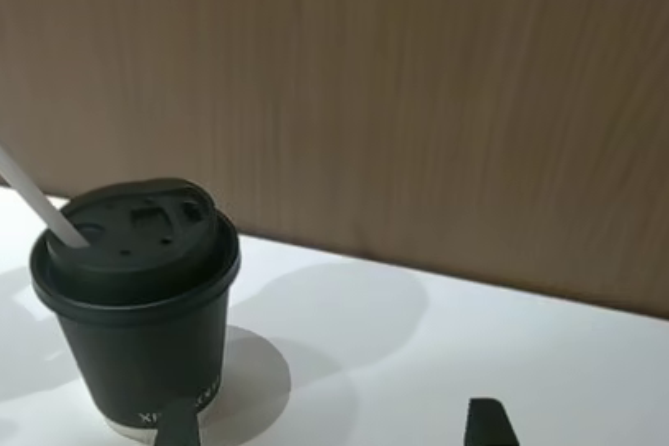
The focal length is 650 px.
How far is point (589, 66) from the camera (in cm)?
32.6
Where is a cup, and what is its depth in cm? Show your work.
Location: (145, 336)
Edges: (67, 342), (238, 250)
Size in pixels = √((238 - 67)² + (342 - 250)²) = 194 px
Real size ≈ 8.1 cm
Distance from the camera = focal length · real size / size in pixels = 650 · 8.1 / 194 = 27.1 cm
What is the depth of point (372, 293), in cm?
42.7
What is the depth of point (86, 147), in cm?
46.6
